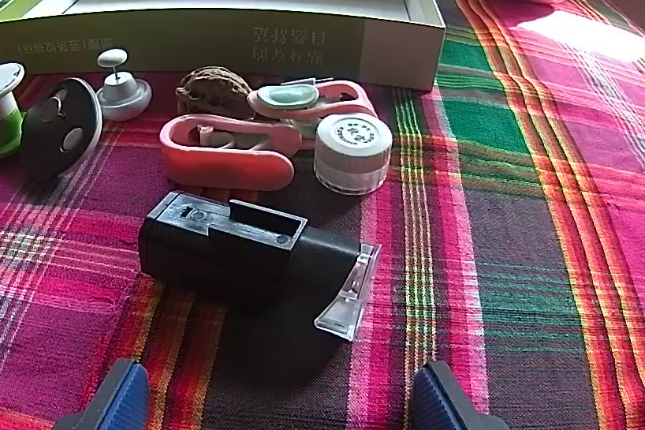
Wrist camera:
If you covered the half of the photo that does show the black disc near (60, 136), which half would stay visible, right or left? right
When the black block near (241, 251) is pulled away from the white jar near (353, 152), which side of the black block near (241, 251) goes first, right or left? left
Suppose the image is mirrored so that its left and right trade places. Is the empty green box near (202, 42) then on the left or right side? right
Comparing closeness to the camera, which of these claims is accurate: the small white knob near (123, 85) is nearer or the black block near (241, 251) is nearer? the black block is nearer
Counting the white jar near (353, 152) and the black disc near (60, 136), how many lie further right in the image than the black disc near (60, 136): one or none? one
